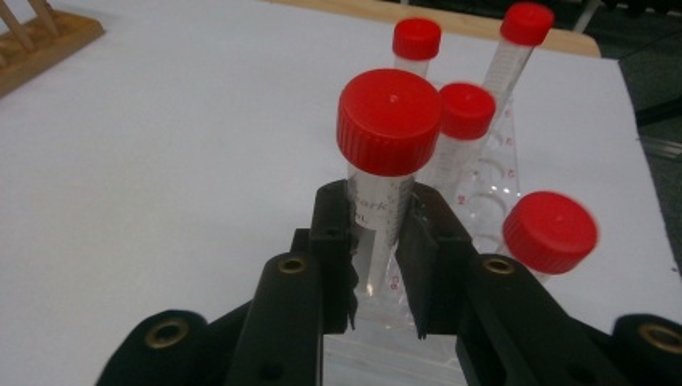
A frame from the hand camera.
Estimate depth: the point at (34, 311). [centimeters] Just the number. 20.1
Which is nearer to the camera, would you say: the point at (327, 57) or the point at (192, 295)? point at (192, 295)
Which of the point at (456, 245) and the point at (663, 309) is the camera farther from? point at (663, 309)
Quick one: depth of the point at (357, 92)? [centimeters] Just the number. 6.8
